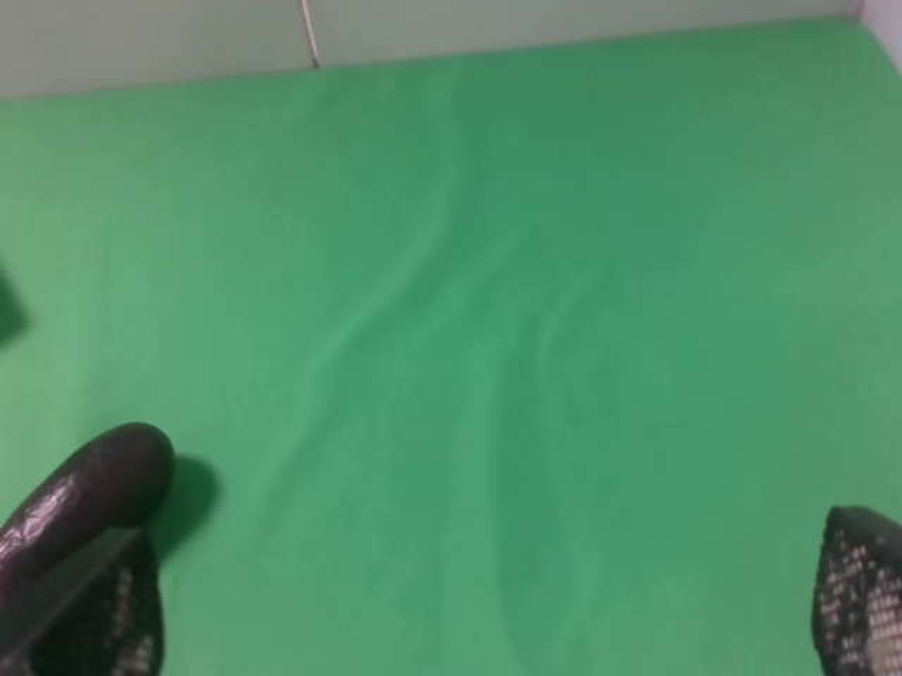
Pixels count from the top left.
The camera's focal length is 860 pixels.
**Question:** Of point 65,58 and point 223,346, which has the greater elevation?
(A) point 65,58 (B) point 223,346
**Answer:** (A) point 65,58

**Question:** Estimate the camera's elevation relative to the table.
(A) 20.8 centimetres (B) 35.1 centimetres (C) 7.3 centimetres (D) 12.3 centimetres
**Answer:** (B) 35.1 centimetres

